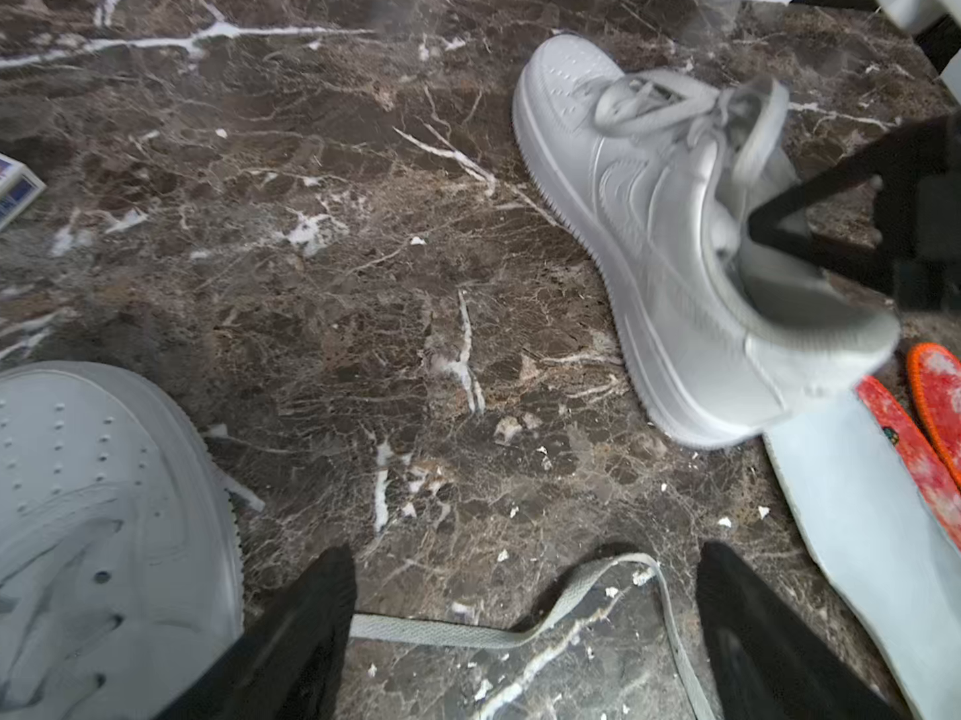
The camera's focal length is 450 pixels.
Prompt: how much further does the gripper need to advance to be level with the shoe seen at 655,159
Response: 172 mm

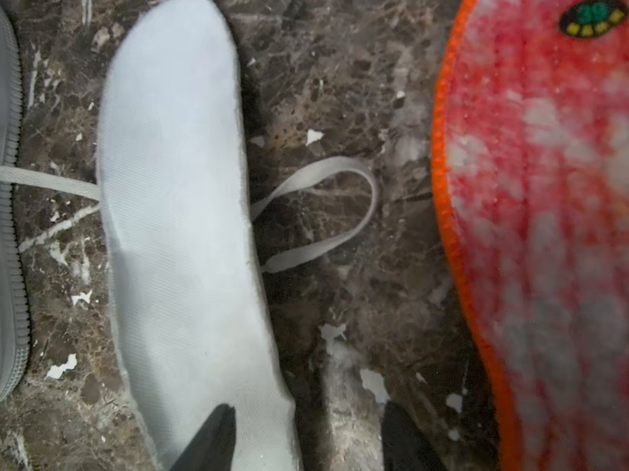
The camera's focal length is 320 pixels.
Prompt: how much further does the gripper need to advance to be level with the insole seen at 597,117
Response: 33 mm

